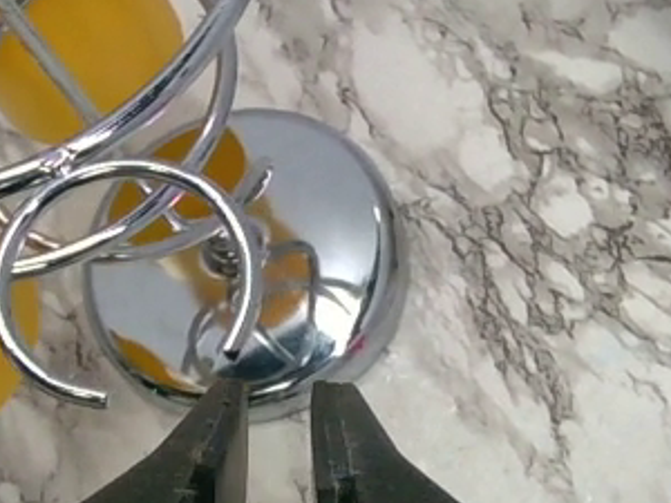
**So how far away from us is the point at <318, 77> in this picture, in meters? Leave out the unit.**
0.436

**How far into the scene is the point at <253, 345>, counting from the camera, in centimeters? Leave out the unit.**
37.0

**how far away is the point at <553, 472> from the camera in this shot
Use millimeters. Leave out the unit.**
352

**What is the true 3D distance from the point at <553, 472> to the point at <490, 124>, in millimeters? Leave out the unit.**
161

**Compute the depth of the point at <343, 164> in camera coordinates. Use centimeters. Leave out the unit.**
39.4

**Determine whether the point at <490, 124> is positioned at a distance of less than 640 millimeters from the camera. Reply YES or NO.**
YES

